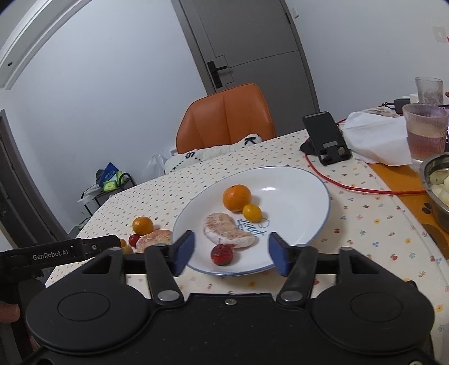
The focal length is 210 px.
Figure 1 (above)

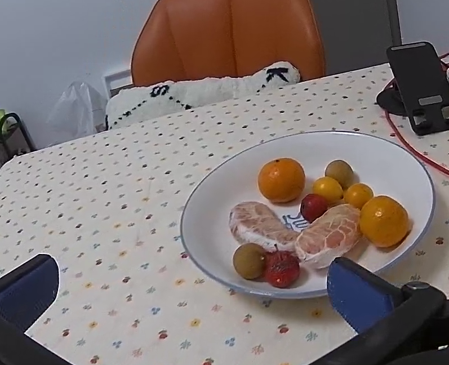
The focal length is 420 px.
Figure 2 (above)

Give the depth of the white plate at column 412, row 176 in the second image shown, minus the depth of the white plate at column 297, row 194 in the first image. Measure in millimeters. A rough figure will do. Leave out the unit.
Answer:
42
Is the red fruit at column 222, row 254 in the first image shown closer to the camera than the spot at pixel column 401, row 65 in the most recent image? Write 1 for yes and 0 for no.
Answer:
1
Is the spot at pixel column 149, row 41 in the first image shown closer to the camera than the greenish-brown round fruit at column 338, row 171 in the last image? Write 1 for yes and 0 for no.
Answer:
0
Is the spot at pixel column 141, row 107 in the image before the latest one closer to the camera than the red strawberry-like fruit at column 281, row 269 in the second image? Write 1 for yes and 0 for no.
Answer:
0
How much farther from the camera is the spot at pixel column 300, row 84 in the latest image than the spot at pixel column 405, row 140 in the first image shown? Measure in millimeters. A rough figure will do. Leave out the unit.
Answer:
405
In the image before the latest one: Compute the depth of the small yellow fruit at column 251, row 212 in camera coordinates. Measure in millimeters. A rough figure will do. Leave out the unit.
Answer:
272
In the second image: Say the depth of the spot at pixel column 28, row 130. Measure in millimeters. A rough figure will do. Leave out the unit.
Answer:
1965
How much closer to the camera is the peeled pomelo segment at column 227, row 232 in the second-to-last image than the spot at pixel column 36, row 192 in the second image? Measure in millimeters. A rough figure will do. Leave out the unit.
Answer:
292
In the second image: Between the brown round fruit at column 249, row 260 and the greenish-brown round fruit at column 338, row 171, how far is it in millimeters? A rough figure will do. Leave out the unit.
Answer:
124
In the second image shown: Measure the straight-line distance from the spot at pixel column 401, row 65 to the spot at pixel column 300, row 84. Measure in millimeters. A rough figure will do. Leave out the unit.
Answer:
197
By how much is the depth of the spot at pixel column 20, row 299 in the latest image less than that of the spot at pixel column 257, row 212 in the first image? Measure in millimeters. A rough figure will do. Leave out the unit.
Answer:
174
